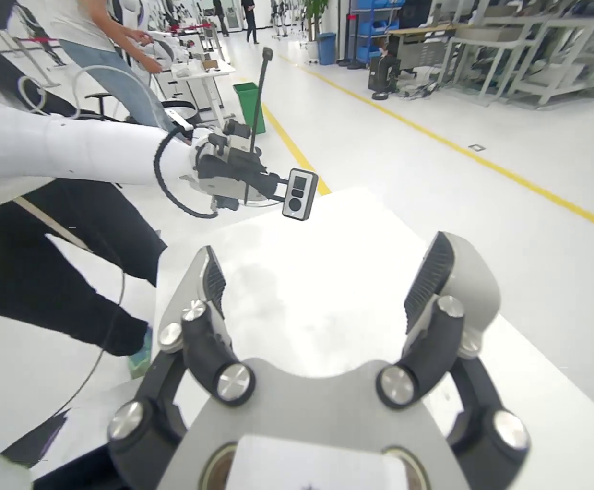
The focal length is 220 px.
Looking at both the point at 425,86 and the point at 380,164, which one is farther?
the point at 425,86

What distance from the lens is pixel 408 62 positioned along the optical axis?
3063 mm

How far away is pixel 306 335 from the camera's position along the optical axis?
39.8cm

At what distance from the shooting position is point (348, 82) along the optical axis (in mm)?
3735

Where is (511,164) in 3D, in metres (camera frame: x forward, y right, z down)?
(1.712, 1.953, -0.727)

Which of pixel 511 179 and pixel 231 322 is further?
pixel 511 179

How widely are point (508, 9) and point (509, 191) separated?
2939mm

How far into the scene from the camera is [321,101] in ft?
10.489

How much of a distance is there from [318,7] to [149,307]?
20.516 ft

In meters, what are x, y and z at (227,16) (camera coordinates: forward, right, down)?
(5.193, -1.711, -5.743)

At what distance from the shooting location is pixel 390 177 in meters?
1.813

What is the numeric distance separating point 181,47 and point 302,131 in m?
1.406

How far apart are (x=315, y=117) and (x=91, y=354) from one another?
306.7cm

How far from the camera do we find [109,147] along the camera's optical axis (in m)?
0.317

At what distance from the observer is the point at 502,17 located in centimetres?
229.1

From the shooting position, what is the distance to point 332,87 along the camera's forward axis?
11.795 feet

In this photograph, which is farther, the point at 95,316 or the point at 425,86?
the point at 425,86
